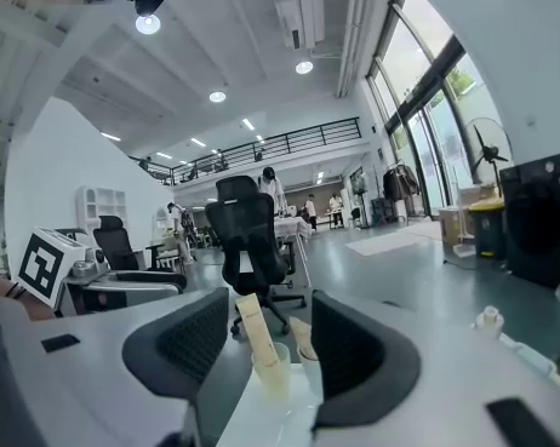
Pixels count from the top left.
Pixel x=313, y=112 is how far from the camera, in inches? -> 223.5 inches
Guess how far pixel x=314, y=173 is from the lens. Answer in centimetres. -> 667.3 centimetres
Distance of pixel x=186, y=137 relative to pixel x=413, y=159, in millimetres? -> 7643 millimetres
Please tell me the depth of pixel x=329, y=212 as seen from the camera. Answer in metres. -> 6.622 metres
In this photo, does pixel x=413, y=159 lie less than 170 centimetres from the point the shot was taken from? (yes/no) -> no
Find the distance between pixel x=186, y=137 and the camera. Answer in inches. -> 249.5 inches
